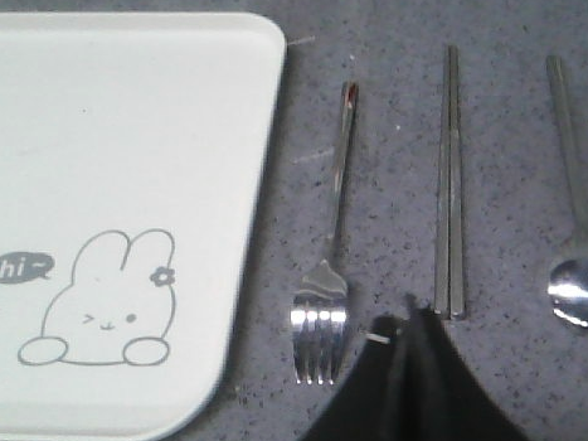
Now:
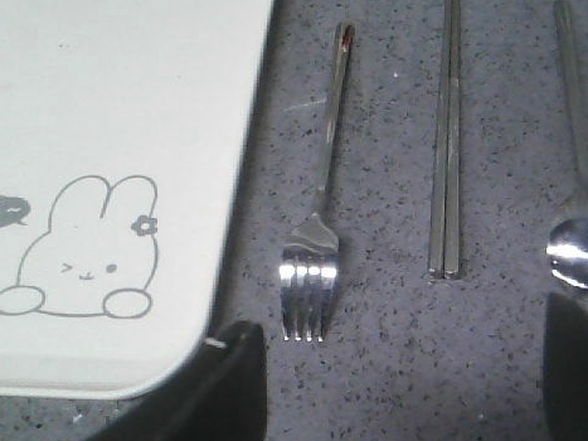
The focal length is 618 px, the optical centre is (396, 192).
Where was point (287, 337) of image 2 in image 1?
[299, 380]
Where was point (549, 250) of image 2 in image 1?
[550, 290]
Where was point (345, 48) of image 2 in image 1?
[351, 105]
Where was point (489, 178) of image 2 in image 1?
[490, 222]
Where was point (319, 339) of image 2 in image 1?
[330, 382]
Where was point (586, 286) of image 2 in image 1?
[587, 324]
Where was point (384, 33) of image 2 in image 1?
[387, 90]
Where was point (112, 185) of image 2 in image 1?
[132, 239]
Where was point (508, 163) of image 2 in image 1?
[507, 207]
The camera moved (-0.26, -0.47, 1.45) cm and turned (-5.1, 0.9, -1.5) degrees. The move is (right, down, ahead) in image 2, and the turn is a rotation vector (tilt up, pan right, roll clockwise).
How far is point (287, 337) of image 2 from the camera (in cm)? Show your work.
In image 1: (299, 380)
Lens distortion: small
With the camera's turn undone = (299, 380) rotated by (5.1, -0.9, 1.5) degrees = (287, 319)
Parallax in y = 319 - 337 = -18 px
Pixels from centre = 319 - 192 = 127 px
Depth = (focal length * move down - pixels from centre * move ahead) / parallax = (618 * (-0.47) - 127 * 1.45) / (-18) = (-290.46 - 184.15) / (-18) = -474.61 / (-18) = 26.4 cm
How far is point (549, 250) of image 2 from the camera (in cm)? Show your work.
In image 1: (550, 290)
Lens distortion: small
With the camera's turn undone = (550, 290) rotated by (5.1, -0.9, 1.5) degrees = (536, 238)
Parallax in x = 536 - 549 = -13 px
Pixels from centre = 536 - 396 = 140 px
Depth = (focal length * move right - pixels from centre * move ahead) / parallax = (618 * (-0.26) - 140 * 1.45) / (-13) = (-160.68 - 203) / (-13) = -363.68 / (-13) = 28.0 cm
